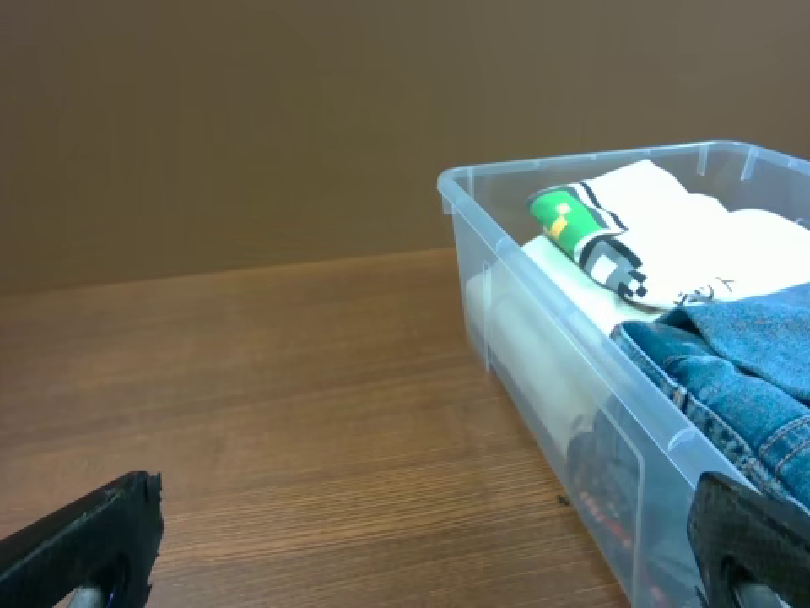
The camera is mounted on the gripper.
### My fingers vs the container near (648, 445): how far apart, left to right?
2.9 inches right, more or less.

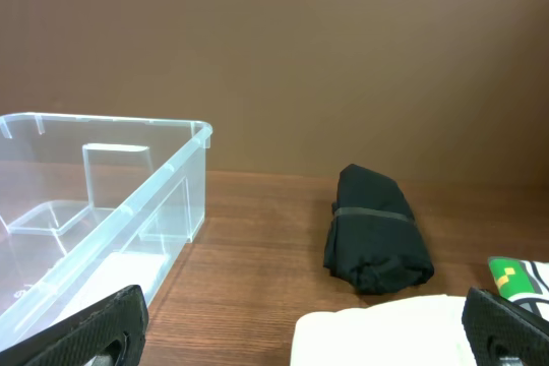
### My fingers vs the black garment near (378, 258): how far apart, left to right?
2.6 inches right, more or less.

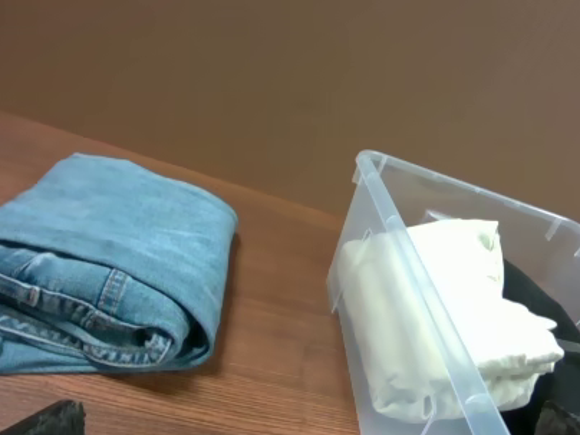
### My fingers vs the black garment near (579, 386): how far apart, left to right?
7.4 inches right, more or less.

